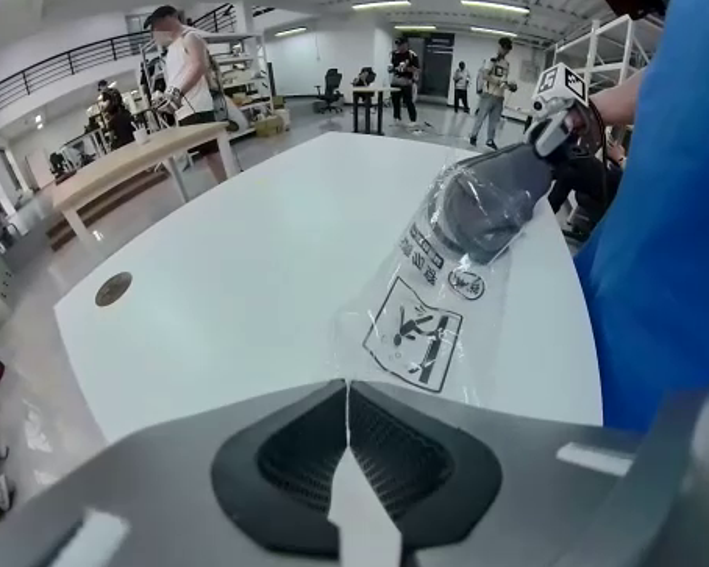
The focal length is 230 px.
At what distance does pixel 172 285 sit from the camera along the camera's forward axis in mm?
222

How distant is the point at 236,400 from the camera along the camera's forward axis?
0.149 metres

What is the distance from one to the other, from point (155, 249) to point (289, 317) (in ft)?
0.787

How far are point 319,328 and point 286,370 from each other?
0.144 ft

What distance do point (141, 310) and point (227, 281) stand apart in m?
0.102

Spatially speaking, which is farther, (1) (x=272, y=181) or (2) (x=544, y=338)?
(1) (x=272, y=181)

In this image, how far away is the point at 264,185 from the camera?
389 millimetres

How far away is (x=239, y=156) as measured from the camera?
9.423 ft

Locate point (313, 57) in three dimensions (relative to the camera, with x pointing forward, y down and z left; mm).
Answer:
(4712, -6148, 1068)

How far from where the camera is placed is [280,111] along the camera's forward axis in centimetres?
362.3

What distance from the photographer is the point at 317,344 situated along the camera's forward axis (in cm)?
18.5

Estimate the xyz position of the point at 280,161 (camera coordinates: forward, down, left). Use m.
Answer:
(0.474, -0.274, 0.166)

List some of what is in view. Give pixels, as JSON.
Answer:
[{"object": "footwear", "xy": [480, 205]}, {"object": "film", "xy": [416, 335]}]

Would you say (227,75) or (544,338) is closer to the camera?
(544,338)

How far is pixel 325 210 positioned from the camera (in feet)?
1.071

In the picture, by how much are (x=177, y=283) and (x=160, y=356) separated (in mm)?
92

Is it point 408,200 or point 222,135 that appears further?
point 222,135

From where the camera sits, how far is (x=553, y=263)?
0.802 feet
